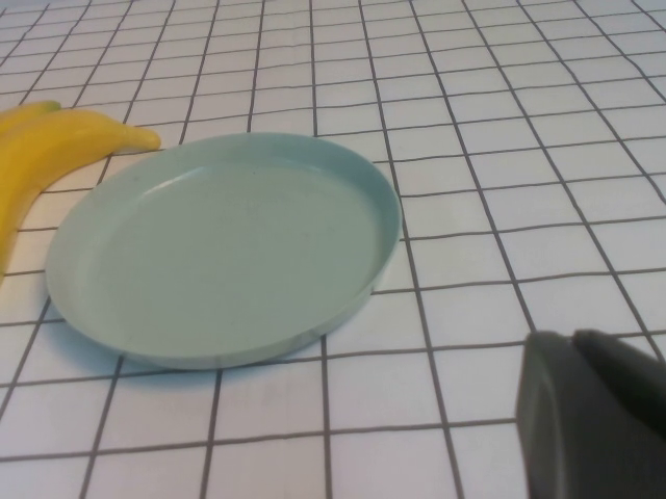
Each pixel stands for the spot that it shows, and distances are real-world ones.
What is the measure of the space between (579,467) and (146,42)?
60.3 centimetres

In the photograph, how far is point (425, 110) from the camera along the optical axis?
45.6 centimetres

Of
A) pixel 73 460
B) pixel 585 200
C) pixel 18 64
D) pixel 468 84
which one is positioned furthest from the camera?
pixel 18 64

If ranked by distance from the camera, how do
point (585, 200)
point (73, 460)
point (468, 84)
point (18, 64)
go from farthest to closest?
point (18, 64) → point (468, 84) → point (585, 200) → point (73, 460)

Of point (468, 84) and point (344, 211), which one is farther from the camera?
point (468, 84)

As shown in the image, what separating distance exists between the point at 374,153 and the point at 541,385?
339 millimetres

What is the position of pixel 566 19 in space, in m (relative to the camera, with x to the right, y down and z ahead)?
(0.203, -0.210, 0.548)

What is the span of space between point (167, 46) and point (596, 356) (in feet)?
1.830

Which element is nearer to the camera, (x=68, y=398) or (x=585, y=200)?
(x=68, y=398)

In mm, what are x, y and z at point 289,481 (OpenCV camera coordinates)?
(-16, 87, 251)

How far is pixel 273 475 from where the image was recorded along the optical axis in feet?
0.832

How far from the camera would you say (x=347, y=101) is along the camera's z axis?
0.476 metres

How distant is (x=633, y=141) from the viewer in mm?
404

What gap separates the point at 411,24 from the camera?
568mm

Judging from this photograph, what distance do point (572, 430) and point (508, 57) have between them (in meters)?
0.475

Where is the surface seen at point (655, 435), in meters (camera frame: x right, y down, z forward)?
(0.041, 0.022, 0.080)

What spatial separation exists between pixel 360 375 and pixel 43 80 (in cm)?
42.7

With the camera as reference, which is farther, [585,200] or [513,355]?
[585,200]

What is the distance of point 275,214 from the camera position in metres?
0.376

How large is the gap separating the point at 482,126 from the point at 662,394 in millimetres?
366

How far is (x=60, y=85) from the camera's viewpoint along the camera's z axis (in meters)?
0.538

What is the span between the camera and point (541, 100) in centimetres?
45.1

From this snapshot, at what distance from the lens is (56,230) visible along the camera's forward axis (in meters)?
0.351
